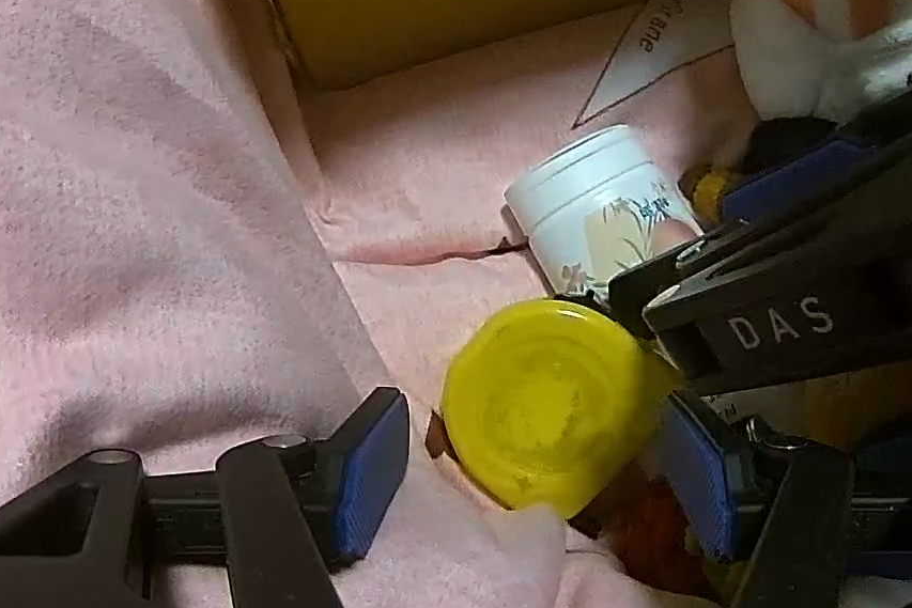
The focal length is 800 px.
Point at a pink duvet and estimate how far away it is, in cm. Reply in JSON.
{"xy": [15, 198], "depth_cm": 10.0}
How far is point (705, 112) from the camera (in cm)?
23.2
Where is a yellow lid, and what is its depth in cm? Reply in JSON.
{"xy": [550, 395], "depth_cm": 17.1}
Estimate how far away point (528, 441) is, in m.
0.170
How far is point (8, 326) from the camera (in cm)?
9.1
